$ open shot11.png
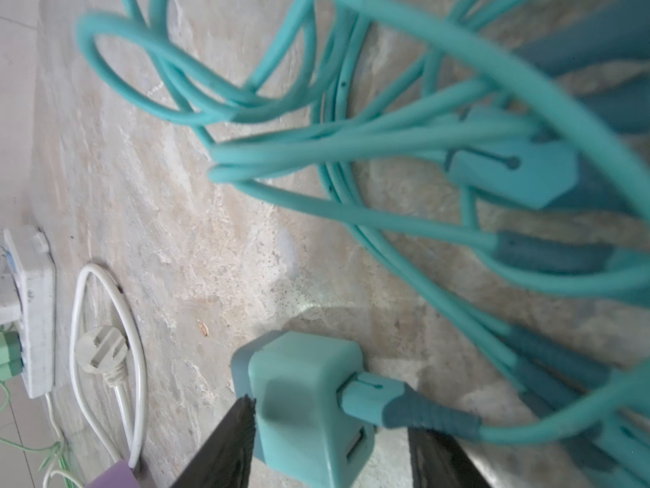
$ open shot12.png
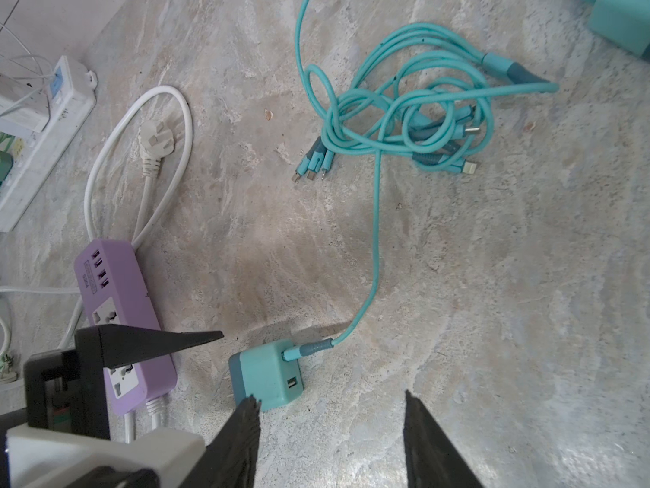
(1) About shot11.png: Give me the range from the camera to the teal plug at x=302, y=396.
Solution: 0.089 m.
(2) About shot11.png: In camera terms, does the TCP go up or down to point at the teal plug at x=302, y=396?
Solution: In the picture, up.
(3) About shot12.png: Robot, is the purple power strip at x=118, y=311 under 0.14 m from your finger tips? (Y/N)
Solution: N.
